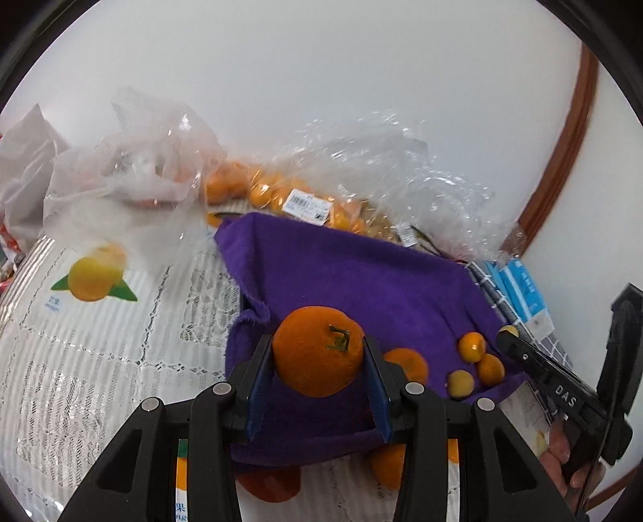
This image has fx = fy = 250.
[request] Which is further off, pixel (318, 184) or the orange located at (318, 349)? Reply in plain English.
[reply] Pixel (318, 184) is farther.
